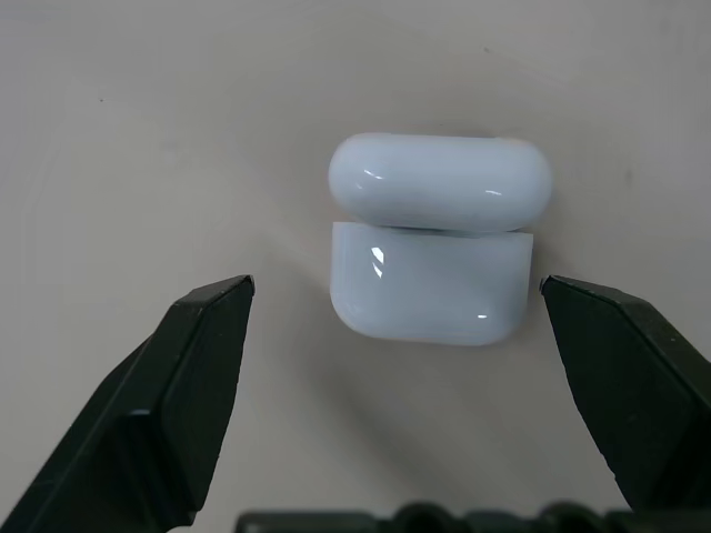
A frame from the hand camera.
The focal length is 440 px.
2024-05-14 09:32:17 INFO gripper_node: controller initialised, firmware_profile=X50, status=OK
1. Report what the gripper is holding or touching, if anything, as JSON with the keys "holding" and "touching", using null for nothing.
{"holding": null, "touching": null}
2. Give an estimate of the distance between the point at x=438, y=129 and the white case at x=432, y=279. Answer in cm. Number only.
3.9
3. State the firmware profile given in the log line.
X50
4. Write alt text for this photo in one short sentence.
A glossy white case with its lid slightly ajar sits on a pale surface in front of two dark gripper fingers.
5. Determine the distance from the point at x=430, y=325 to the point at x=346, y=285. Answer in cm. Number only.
2.2
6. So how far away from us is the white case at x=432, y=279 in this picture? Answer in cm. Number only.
10.0
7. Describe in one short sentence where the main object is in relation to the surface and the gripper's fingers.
The white case is on a pale surface, between and slightly ahead of the two dark gripper fingers.
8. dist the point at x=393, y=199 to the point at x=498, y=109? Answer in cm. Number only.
4.2
